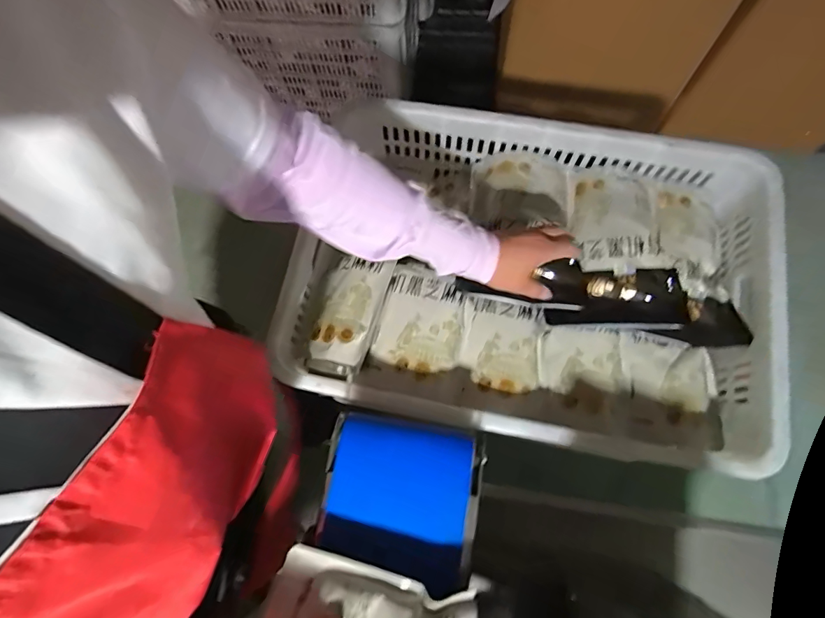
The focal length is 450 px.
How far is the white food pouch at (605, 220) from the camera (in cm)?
62.6
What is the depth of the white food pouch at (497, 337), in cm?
58.6
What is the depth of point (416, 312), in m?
0.580
